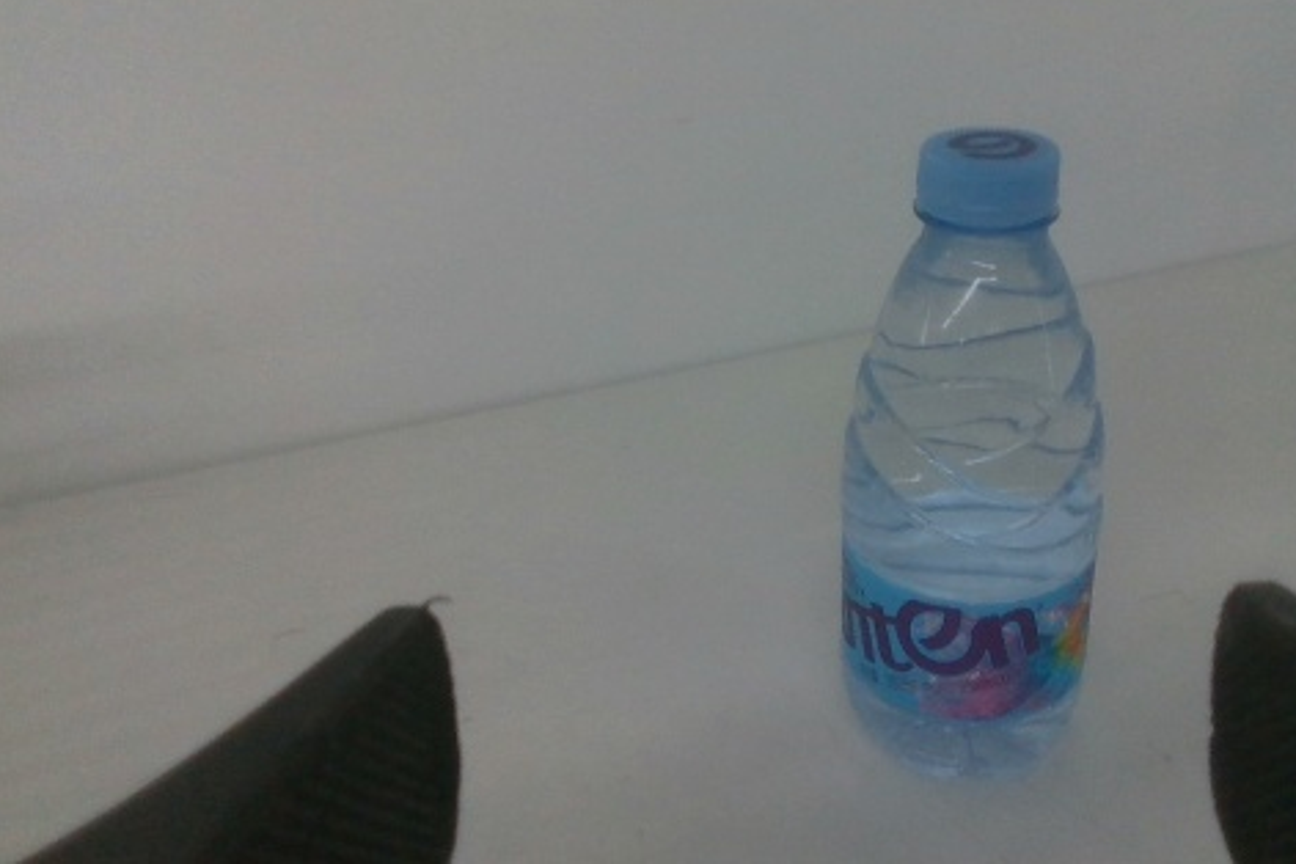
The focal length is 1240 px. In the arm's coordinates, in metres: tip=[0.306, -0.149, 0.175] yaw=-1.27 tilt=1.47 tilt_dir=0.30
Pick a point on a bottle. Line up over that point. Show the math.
Bottle: pixel (972, 507)
Going straight down, the gripper lands: below the picture
Gap right in the picture ~ 0.040 m
Gap up in the picture ~ 0.145 m
Picture right, in the arm's axes = (cos(yaw), sin(yaw)) = (cos(-1.27), sin(-1.27)) = (0.296, -0.955)
Picture up, in the arm's axes = (-sin(yaw), cos(yaw)) = (0.955, 0.296)
Move = gap right * picture right + gap up * picture up = 0.040 * (0.296, -0.955) + 0.145 * (0.955, 0.296) = (0.150, 0.005) m
Goal = tip + move = (0.306, -0.149) + (0.150, 0.005) = (0.456, -0.144) m
Distance to move = sqrt(0.150**2 + 0.005**2) = 0.150 m
Lined up to begin with (within 0.02 m)? 0.150 >= 0.02, so no
